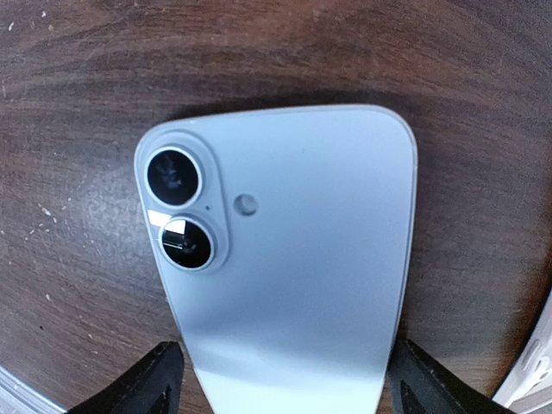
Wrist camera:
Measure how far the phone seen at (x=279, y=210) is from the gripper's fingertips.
2.3 inches
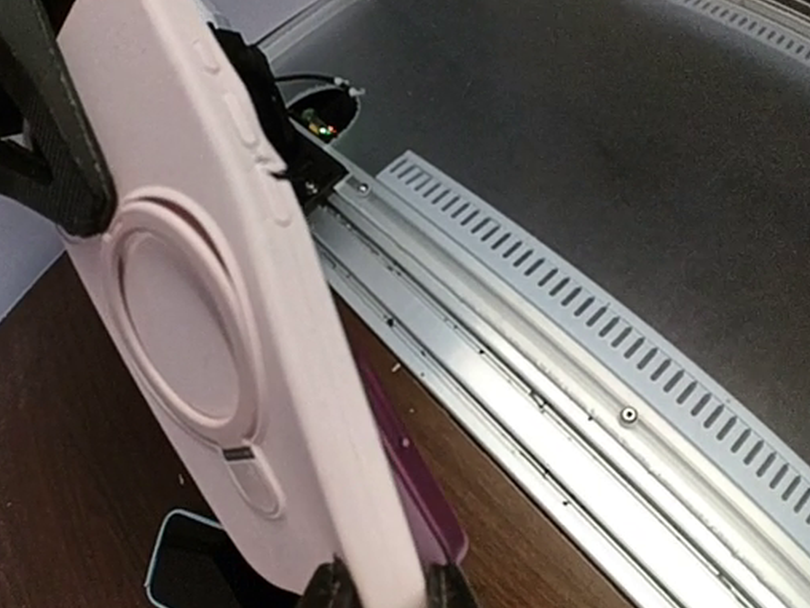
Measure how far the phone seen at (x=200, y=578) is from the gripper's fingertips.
11.5 inches
